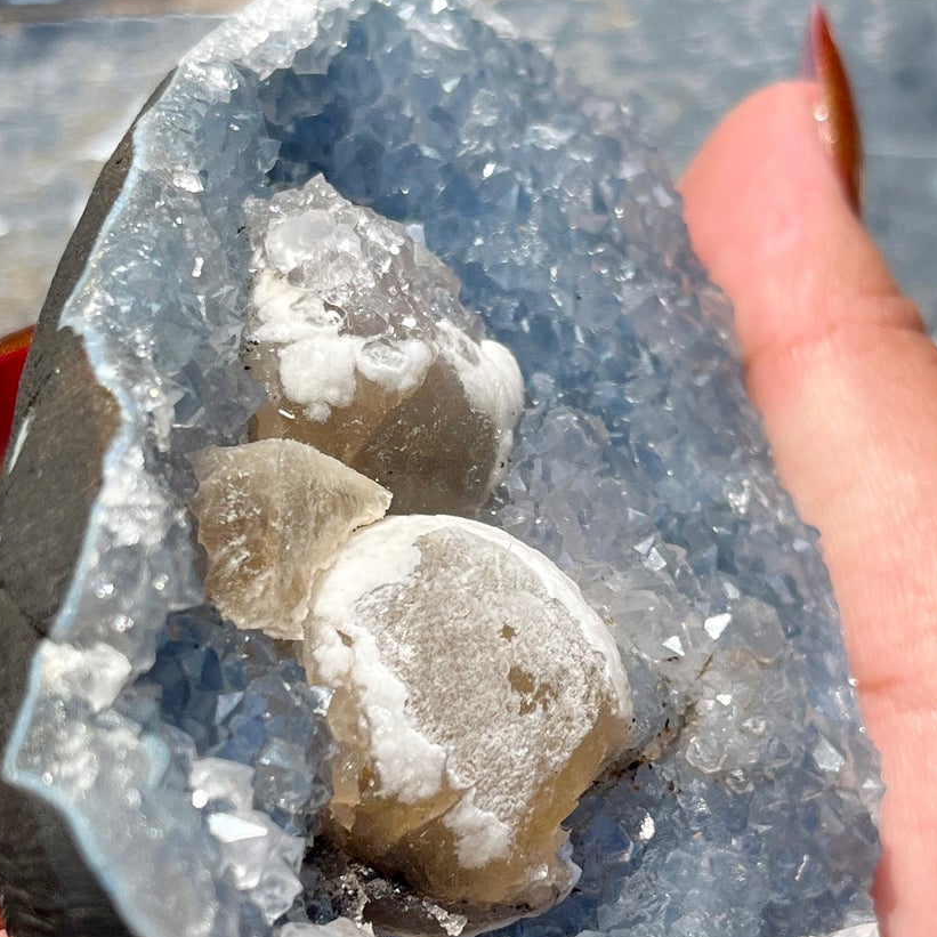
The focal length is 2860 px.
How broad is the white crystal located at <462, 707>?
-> 2.1 cm.
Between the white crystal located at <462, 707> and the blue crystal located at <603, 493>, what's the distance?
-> 2.8 cm.
